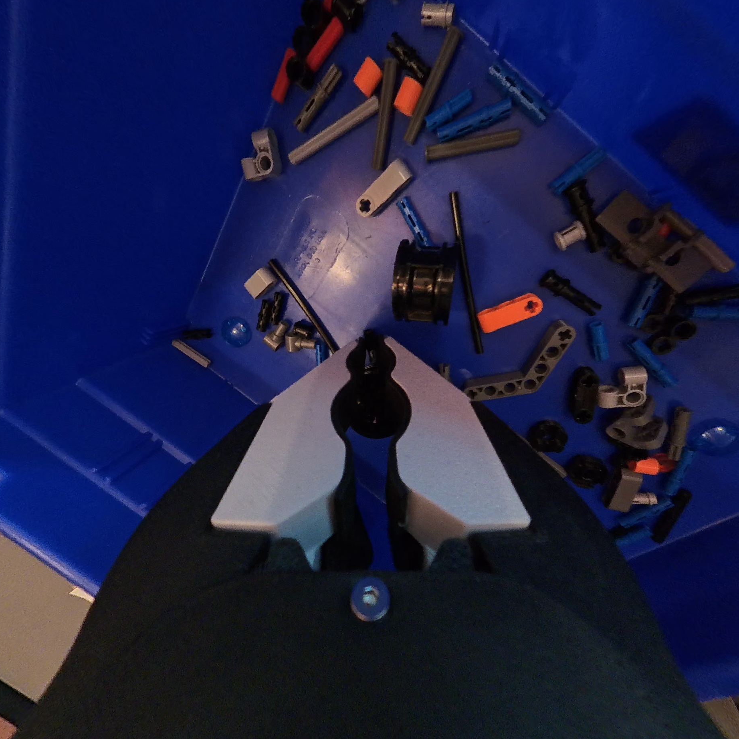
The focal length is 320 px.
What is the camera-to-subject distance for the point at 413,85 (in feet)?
0.352

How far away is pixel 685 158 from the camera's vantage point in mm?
85

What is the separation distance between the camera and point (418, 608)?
0.155 feet

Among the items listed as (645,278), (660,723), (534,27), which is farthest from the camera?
(645,278)

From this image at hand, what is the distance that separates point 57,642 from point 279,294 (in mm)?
829

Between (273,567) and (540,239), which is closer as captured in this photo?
(273,567)

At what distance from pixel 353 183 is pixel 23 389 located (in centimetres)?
14.9

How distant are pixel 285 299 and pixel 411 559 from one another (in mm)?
149

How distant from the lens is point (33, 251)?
9.5cm

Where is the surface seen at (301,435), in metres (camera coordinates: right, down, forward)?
(-0.018, 0.017, 0.084)

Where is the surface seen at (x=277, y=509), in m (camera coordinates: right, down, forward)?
(-0.019, 0.029, 0.065)

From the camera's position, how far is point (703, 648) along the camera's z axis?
0.125 m

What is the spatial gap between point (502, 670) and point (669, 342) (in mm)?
131

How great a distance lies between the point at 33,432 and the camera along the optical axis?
4.81 inches

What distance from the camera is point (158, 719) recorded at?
38 mm

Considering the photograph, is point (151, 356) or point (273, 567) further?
point (151, 356)

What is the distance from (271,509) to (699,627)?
0.607ft

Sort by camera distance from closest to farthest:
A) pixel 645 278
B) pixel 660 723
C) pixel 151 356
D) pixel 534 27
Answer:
1. pixel 660 723
2. pixel 534 27
3. pixel 645 278
4. pixel 151 356

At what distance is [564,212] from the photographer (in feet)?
0.376

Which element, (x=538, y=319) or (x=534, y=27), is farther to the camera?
(x=538, y=319)

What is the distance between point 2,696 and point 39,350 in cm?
141.2

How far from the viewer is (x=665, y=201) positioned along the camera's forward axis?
104 mm

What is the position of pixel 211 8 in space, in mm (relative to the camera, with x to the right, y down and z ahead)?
(-43, -98, 90)
